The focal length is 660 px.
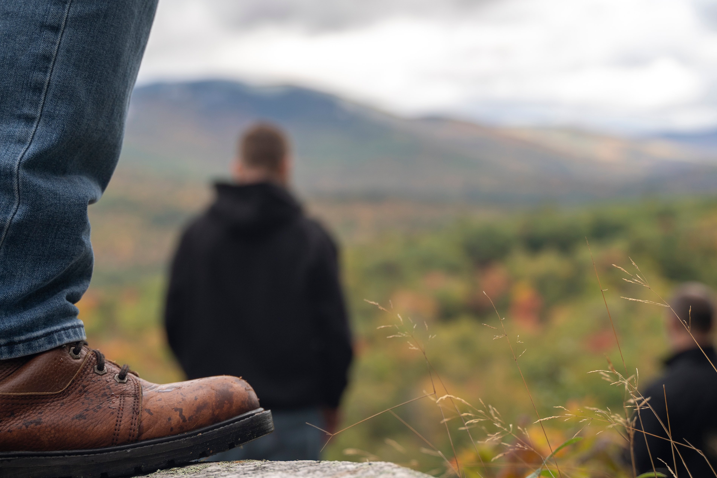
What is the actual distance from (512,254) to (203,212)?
38010mm

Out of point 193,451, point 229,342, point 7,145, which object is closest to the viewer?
point 7,145

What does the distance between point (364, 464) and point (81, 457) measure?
519mm

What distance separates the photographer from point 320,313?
3580mm

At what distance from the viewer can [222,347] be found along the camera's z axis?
3.52 m

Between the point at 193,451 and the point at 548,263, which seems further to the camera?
the point at 548,263

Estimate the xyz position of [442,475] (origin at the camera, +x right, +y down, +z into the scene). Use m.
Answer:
(0.25, 0.71, 2.02)

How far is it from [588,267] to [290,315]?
109ft

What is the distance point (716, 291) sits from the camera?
30633 mm

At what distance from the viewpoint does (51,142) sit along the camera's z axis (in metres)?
1.07

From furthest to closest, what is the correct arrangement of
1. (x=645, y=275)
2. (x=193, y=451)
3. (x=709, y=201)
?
(x=709, y=201), (x=645, y=275), (x=193, y=451)

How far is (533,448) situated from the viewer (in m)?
1.19

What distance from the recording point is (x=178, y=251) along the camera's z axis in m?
3.69

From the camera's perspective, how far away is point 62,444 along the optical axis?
1.19m

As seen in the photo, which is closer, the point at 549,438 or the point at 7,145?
the point at 7,145

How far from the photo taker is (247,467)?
131 centimetres

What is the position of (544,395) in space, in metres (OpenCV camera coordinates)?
(4.65, 3.90, 16.77)

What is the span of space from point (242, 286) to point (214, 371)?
1.55 feet

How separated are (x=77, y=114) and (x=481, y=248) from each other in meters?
41.3

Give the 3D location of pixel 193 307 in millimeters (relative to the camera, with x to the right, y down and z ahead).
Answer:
(-909, 374, 3609)

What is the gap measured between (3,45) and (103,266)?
7242 cm

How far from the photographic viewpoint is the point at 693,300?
4011 mm

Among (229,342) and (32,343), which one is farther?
(229,342)
